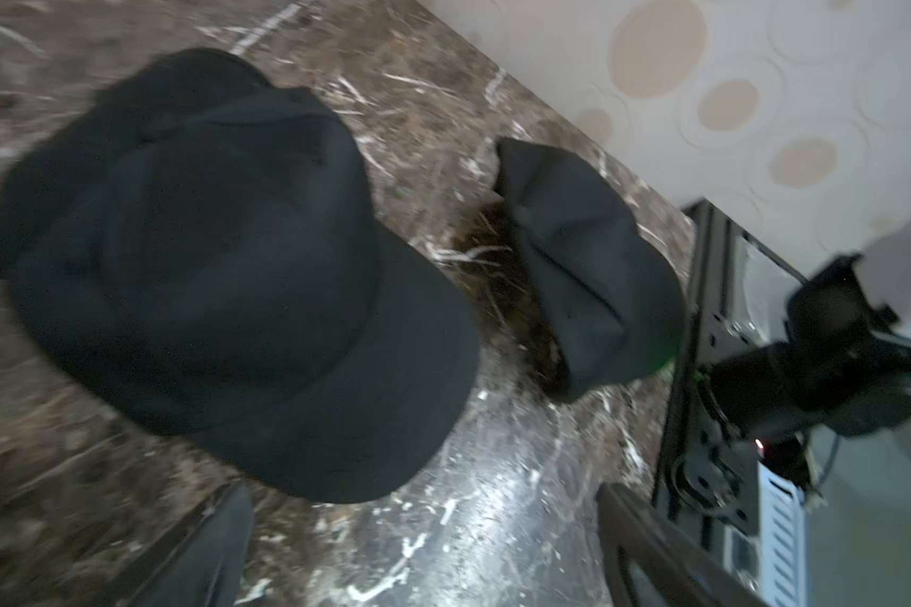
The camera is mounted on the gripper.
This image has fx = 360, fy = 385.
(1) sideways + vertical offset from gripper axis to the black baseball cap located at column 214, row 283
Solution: Left by 8.3 cm, up by 2.8 cm.
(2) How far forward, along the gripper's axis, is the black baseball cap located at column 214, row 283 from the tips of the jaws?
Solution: 6.7 cm.
